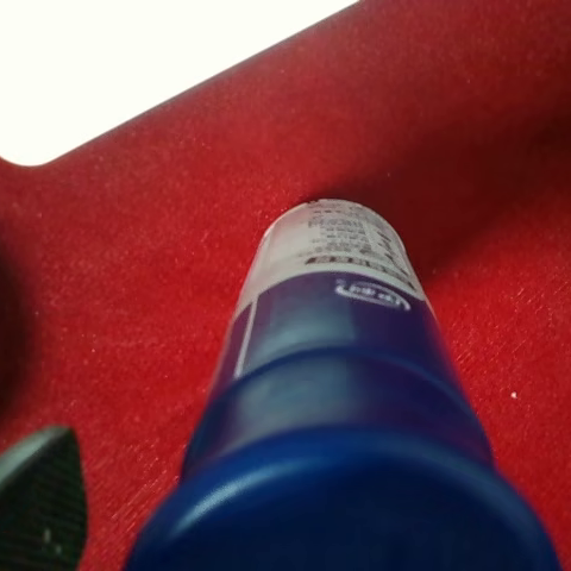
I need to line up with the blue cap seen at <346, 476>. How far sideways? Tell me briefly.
Just about 4 mm left.
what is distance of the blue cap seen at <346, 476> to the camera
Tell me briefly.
That's 71 mm.
